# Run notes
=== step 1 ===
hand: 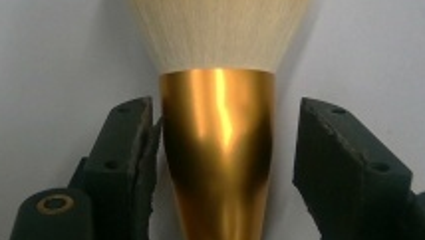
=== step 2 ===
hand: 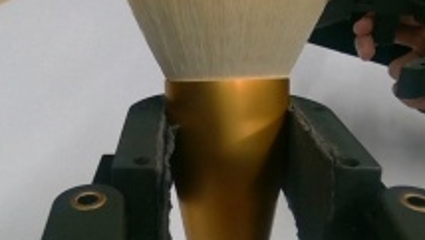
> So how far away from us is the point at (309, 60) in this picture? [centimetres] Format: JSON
{"answer_cm": 50.6}
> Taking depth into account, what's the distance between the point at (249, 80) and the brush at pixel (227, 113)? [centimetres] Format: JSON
{"answer_cm": 0.8}
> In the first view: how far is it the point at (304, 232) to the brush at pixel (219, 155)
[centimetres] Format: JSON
{"answer_cm": 3.9}
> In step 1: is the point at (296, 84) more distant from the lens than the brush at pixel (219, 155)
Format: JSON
{"answer": true}
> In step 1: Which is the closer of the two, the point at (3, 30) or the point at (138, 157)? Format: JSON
{"answer": "point at (138, 157)"}
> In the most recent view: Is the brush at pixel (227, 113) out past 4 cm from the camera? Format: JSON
{"answer": true}
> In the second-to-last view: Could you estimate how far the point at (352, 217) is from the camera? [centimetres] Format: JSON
{"answer_cm": 7.4}
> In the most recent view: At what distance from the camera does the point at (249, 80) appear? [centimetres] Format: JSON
{"answer_cm": 8.2}
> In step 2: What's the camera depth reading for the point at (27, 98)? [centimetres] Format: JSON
{"answer_cm": 35.8}
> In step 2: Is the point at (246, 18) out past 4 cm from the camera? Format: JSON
{"answer": true}
